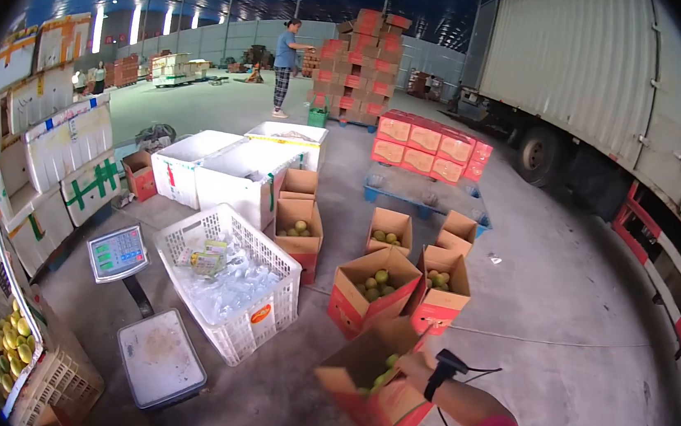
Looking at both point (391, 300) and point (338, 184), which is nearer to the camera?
point (391, 300)

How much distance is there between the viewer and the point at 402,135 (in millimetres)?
1897

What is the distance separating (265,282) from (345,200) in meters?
1.023

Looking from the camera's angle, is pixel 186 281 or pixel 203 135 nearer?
pixel 186 281

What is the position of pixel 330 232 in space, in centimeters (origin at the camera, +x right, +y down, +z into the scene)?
(-5.7, 10.9, 142.2)

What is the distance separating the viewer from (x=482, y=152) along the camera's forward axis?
205.5cm

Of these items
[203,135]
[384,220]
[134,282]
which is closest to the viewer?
[134,282]

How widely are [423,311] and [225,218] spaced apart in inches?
34.53

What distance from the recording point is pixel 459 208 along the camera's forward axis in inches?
65.85

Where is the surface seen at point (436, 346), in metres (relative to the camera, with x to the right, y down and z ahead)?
(0.422, 0.579, 0.942)

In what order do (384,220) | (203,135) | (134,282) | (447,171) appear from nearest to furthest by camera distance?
(134,282)
(384,220)
(203,135)
(447,171)

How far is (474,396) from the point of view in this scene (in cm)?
32.8

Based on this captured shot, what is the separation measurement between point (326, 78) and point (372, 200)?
1.990 meters

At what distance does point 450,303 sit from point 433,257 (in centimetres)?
30.5

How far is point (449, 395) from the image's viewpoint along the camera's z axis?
1.139ft

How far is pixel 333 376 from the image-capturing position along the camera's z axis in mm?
524

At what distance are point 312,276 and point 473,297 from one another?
80.3 cm

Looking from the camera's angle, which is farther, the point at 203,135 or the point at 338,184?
the point at 338,184

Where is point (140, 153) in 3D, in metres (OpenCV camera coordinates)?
(-1.427, -0.445, 1.358)

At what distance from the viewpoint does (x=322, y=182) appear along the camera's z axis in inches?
76.79

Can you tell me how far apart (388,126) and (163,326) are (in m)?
1.915

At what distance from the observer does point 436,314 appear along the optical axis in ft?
2.839

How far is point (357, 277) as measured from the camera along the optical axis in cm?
89.0
